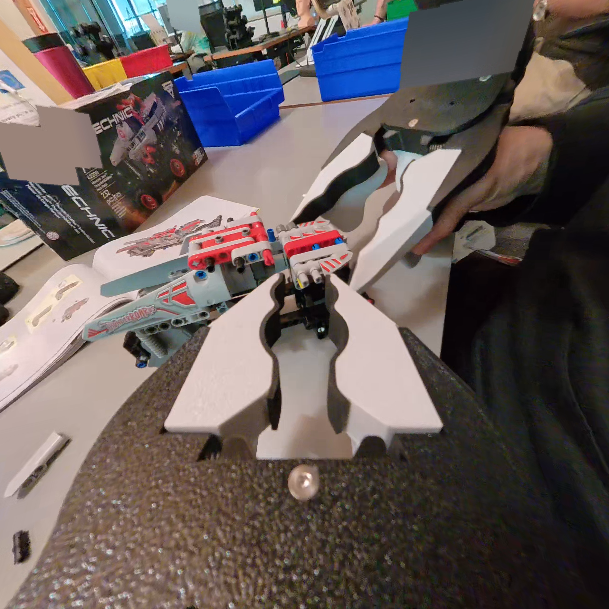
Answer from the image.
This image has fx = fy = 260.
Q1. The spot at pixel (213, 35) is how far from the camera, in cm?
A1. Roughly 306.1 cm from the viewpoint.

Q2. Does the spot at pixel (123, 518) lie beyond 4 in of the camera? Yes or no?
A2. No.

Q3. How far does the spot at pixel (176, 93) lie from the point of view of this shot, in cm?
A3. Estimated at 44.8 cm.

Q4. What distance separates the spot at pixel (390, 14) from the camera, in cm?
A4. Estimated at 147.4 cm.

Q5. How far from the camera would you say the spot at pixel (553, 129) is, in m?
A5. Maybe 0.177 m.

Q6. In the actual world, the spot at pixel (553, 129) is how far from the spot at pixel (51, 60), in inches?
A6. ~29.1 in

